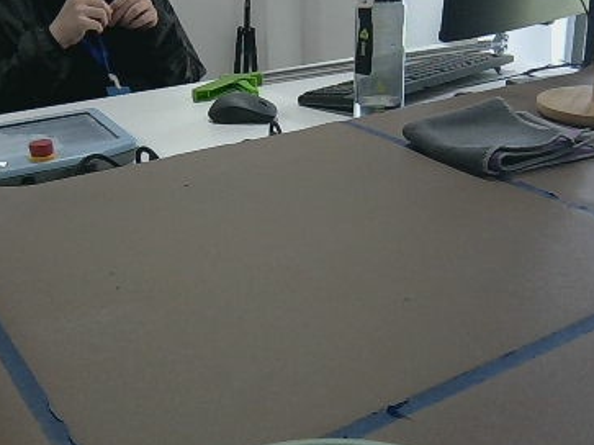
(1) What is the direct line distance between the surface at (555, 82) and the surface at (149, 367)? Use millimeters.
Solution: 704 mm
(2) How far off is the surface at (555, 82) from whoever took this picture? Use millimeters.
Solution: 917 mm
(3) Tell me how far into the scene the surface at (427, 342) sits, measured from the camera. Use millimeters.
Solution: 389 mm
(4) So how much further back is the surface at (174, 324) than the surface at (478, 418), then? Use millimeters.
Solution: 80 mm
(5) is the camera less than 500 mm away from the surface at (30, 408)
Reply YES or NO.
Solution: YES
